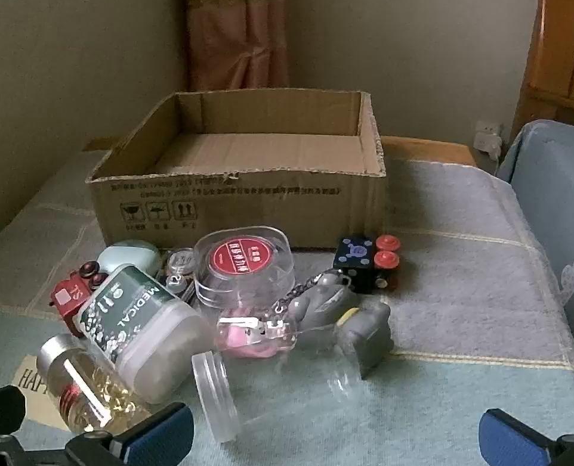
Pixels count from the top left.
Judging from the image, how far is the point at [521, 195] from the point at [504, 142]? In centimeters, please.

34 centimeters.

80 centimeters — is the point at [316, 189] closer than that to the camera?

Yes.

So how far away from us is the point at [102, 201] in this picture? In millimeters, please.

363 millimeters.

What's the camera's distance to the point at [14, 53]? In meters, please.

0.48 meters.

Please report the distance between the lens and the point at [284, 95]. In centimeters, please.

55 centimeters.

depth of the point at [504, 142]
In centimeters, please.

130 centimeters.

